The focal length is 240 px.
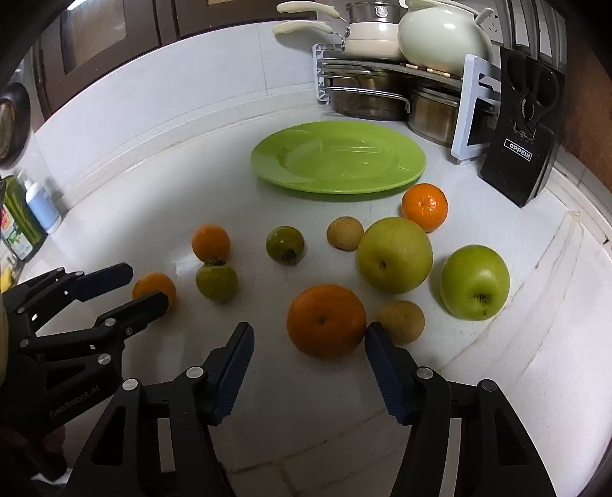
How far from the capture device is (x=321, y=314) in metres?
0.112

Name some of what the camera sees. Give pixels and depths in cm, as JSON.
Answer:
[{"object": "empty green plate", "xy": [339, 157], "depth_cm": 27.9}, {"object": "larger orange", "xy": [326, 320], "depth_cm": 11.1}]

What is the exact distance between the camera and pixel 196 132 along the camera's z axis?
428mm

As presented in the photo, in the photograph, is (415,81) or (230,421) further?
(415,81)

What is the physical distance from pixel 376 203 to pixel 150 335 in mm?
232

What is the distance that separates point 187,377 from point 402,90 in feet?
1.677

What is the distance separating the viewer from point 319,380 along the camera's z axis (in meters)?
0.122

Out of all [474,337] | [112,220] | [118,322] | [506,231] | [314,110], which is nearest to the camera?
[118,322]

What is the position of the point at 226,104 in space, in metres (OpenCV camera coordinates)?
(-0.189, -0.361, 0.424)

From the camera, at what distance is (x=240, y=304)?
15.9 cm

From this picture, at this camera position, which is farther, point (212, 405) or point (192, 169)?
point (192, 169)

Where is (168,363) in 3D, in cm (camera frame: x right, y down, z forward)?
(-9.8, 6.9, 13.1)

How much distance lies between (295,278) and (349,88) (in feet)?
1.262

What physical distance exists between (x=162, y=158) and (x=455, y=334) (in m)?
0.540

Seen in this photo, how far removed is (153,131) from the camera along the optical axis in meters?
0.382

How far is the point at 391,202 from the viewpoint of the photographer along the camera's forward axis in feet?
0.722

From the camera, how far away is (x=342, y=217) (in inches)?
6.93

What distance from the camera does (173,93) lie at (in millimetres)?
347
